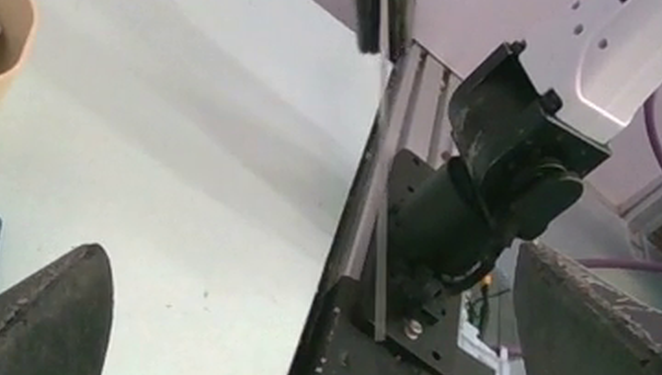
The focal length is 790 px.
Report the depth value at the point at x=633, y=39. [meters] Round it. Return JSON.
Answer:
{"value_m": 0.41}
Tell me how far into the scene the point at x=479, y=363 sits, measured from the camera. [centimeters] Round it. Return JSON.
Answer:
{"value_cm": 49}
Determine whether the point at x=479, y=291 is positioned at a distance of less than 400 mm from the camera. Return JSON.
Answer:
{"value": false}
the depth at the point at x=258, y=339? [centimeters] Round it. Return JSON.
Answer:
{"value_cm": 40}
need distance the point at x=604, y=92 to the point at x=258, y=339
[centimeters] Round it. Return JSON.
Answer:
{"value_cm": 22}
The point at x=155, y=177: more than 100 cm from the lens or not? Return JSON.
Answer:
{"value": false}
